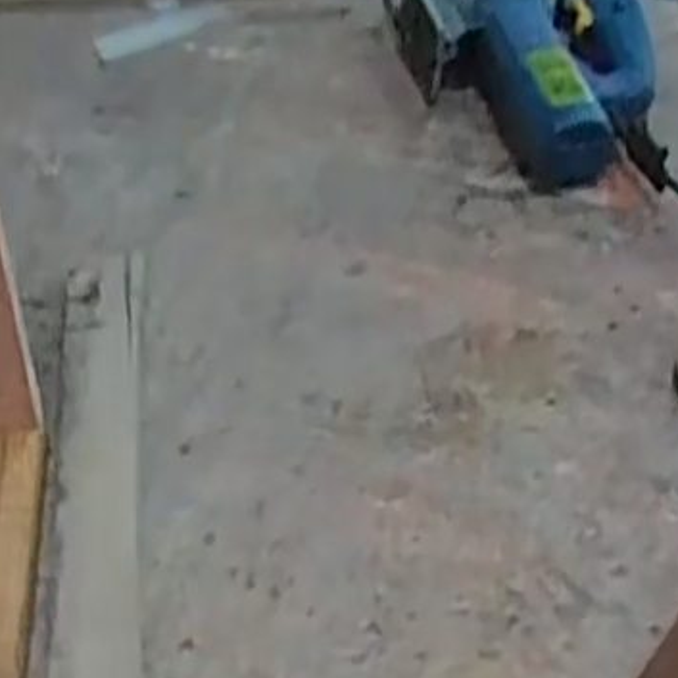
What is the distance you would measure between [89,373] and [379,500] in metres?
0.205

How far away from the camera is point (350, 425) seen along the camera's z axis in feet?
2.824

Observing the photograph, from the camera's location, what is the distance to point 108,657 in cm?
73.2

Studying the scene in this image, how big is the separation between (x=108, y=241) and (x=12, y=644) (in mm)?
377

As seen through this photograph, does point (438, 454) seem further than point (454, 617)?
Yes

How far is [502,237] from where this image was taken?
0.970 m

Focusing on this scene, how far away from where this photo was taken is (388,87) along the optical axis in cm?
114.5

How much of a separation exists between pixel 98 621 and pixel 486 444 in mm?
274

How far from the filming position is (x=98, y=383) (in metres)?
0.842

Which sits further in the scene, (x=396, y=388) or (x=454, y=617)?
(x=396, y=388)

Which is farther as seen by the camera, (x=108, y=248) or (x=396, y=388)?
(x=108, y=248)

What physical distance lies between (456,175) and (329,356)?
0.211m

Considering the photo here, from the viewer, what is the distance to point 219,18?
115.3 centimetres

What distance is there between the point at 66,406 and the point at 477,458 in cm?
26.8

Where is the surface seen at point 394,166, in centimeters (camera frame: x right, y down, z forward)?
(4.5, -13.3, 100.9)

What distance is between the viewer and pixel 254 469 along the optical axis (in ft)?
2.727

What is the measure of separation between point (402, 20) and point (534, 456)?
1.611 feet

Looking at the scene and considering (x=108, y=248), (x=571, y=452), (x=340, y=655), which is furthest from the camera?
(x=108, y=248)

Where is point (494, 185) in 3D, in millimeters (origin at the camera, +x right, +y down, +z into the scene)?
(123, -120, 1008)

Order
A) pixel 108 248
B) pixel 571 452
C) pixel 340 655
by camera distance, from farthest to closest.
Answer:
pixel 108 248, pixel 571 452, pixel 340 655

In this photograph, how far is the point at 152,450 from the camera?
2.739ft

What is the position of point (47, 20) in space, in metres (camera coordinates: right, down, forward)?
(-0.236, -0.258, 1.107)

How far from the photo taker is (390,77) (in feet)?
3.839
